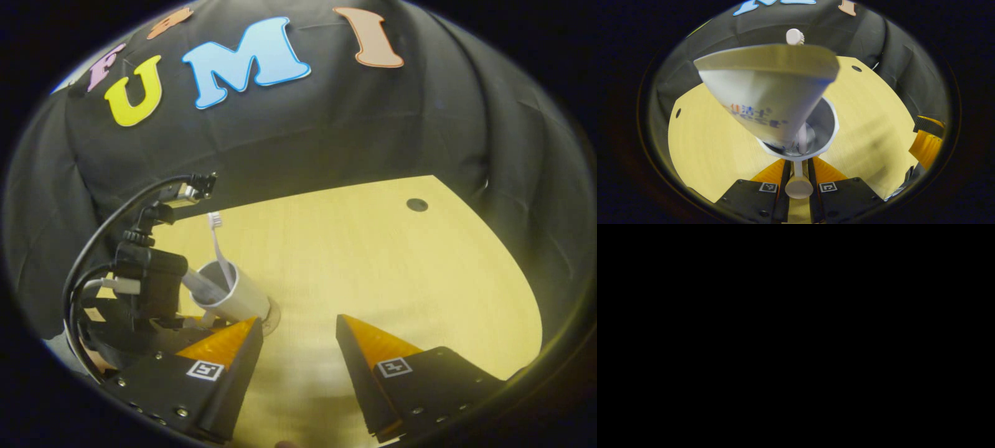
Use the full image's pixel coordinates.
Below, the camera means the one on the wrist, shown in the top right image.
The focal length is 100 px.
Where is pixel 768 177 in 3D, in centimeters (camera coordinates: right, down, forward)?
(-2.8, 7.4, 8.0)

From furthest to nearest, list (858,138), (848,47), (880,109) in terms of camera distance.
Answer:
(848,47)
(880,109)
(858,138)

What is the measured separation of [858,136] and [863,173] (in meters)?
0.099

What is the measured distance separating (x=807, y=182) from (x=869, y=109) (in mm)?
247

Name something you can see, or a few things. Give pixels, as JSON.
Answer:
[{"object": "white cup", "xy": [829, 126]}, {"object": "white toothpaste tube", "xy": [765, 93]}, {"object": "toothbrush", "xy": [795, 36]}, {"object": "pale wooden table", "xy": [712, 146]}]

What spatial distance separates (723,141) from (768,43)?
0.487 metres

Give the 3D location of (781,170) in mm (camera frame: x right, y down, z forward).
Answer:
(-16, 73, 97)

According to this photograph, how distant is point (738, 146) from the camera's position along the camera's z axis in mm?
165

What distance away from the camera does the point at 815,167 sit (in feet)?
0.325

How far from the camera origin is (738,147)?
0.540ft

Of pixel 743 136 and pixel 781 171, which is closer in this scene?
pixel 781 171

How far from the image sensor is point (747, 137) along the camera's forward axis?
0.576ft

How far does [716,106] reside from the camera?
21.8 cm

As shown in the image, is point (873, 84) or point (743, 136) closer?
point (743, 136)

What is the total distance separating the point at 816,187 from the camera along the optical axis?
63mm

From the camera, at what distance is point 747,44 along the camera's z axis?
321 mm

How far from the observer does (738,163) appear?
147mm

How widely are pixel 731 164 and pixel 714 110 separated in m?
0.174
